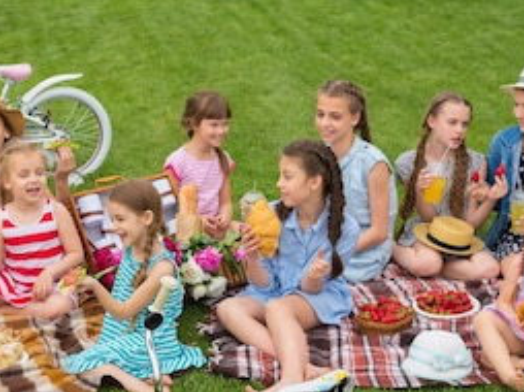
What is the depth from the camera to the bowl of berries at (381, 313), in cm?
516.4
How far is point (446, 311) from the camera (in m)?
5.383
